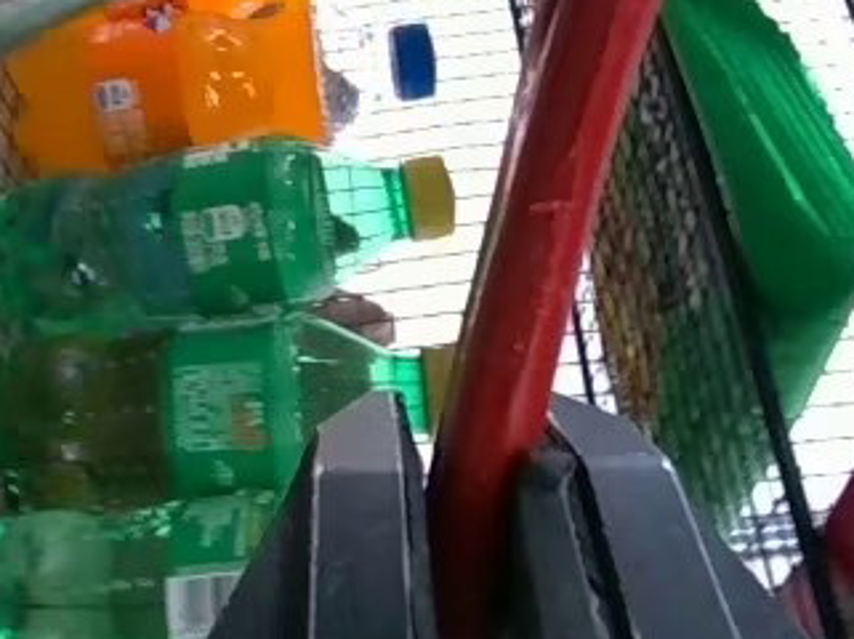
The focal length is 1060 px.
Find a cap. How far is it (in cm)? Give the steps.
Location: (427, 179)
Opposite edges: (422, 157), (438, 238)
Size in the image = sqrt((438 - 422)^2 + (238 - 157)^2) = 83 px
Real size ≈ 2.9 cm
Depth = focal length * real size / size in the image = 1060 * 2.9 / 83 = 37.0 cm
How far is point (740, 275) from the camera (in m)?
0.191
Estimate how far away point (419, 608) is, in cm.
6.7
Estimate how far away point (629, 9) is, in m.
0.071
